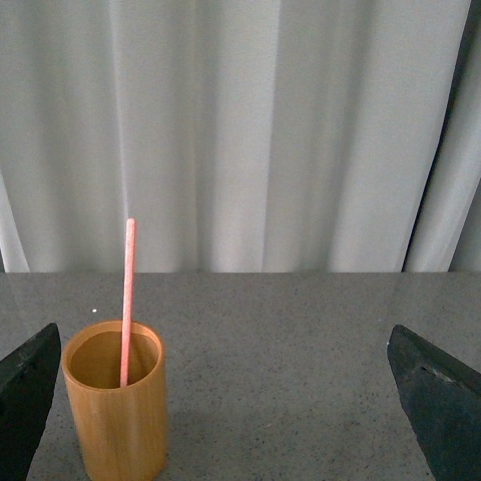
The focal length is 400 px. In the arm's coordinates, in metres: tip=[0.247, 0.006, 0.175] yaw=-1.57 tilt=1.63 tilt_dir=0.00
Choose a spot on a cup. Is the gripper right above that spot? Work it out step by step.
Cup: pixel (119, 421)
Going straight down, the gripper lands: below the image
Error right in the image ≈ -0.062 m
Error up in the image ≈ 0.128 m
Image right, in the arm's axes = (cos(yaw), sin(yaw)) = (cos(-1.57), sin(-1.57)) = (0.001, -1.000)
Image up, in the arm's axes = (-sin(yaw), cos(yaw)) = (1.000, 0.001)
Move = error right · image right + error up · image up = -0.062 · (0.001, -1.000) + 0.128 · (1.000, 0.001) = (0.128, 0.062) m
Goal = tip + move = (0.247, 0.006) + (0.128, 0.062) = (0.375, 0.068) m
Length of the move = √(0.128² + 0.062²) = 0.142 m
Lined up (within 0.02 m)? 0.142 ≥ 0.02, so no
